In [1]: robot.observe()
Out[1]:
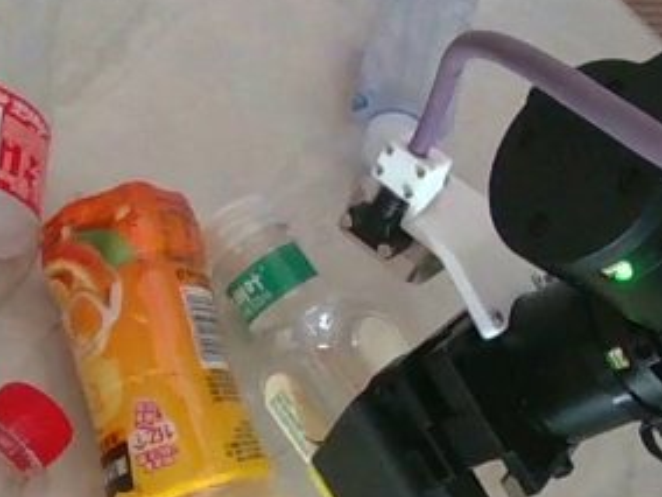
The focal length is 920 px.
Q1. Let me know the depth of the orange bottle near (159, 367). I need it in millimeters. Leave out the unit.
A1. 332

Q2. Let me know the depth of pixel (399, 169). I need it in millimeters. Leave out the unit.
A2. 329

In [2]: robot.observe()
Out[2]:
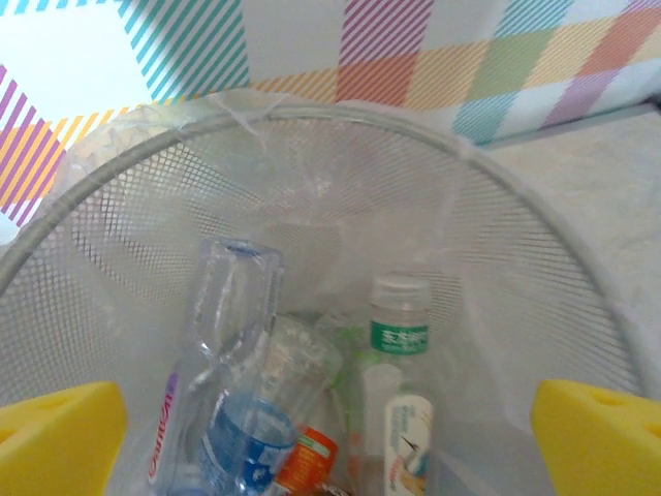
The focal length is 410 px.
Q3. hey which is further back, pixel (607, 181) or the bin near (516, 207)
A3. pixel (607, 181)

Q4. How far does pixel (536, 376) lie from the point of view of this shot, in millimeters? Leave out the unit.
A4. 186

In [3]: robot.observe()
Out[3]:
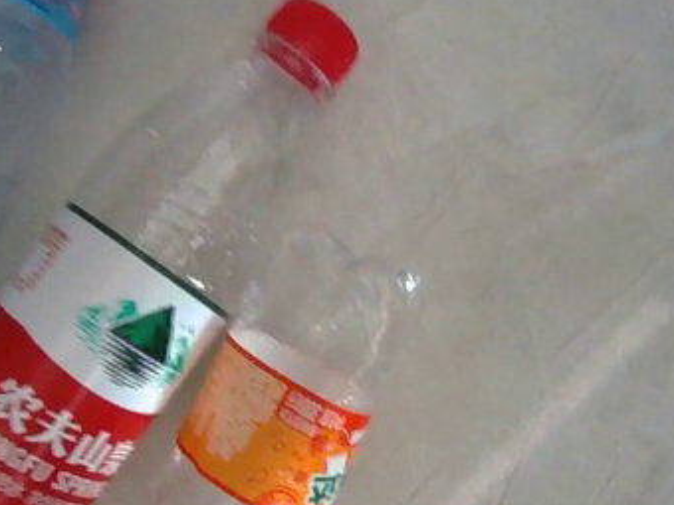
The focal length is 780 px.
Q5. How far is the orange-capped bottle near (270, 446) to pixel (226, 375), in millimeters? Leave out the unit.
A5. 27

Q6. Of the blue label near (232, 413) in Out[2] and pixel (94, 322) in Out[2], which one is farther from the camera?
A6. blue label near (232, 413) in Out[2]

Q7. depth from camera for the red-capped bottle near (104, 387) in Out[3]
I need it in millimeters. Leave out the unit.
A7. 220

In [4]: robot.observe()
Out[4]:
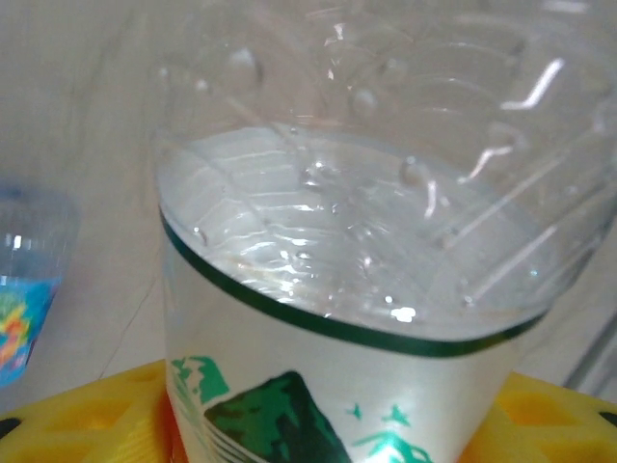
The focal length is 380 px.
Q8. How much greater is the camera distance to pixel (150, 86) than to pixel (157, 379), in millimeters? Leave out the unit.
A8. 124

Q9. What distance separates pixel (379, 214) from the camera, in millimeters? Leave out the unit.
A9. 225

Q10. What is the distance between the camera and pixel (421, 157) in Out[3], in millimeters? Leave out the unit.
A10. 304

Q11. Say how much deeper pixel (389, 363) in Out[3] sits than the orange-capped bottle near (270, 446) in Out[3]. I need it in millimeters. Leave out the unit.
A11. 64

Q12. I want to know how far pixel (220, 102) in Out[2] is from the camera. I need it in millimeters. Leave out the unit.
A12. 202

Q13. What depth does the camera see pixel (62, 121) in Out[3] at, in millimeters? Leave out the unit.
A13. 282

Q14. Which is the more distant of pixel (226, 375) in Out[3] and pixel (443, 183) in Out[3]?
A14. pixel (443, 183) in Out[3]

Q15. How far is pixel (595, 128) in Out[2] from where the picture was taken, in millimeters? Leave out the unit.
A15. 612

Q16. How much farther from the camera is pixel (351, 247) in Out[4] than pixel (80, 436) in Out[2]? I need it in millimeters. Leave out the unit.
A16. 139

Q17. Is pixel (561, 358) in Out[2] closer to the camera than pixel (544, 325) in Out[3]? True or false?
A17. True.

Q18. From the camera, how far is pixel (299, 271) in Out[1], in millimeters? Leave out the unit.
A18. 386

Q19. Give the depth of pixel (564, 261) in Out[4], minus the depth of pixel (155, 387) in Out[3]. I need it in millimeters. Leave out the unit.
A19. 37

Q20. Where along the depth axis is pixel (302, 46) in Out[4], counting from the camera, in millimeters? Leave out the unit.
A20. 224

